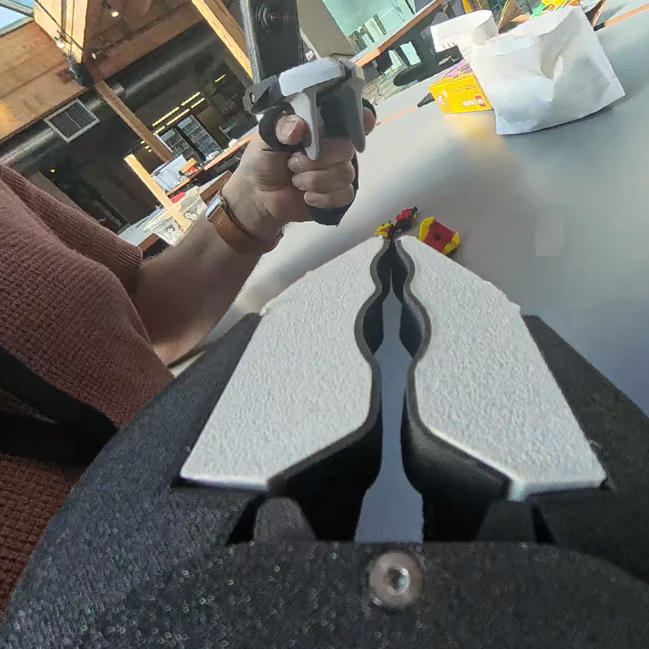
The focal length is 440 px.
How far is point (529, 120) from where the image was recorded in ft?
1.161

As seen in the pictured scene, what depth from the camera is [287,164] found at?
35.7 cm

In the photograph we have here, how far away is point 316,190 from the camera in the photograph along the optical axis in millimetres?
356

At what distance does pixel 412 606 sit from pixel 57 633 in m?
0.039

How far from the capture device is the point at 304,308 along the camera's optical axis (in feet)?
0.322

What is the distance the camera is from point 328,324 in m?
0.093

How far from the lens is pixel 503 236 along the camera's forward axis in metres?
0.284

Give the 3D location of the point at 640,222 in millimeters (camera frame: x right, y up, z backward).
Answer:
(169, 55, -207)

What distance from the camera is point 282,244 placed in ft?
2.107

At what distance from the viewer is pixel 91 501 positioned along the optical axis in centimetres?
6.9

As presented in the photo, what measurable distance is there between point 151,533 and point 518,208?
30.4cm

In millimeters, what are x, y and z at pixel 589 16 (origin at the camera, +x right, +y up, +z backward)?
(314, 369, -442)

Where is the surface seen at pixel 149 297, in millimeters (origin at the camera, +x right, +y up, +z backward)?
(-179, 34, -500)

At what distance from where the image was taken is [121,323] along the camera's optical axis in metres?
0.335
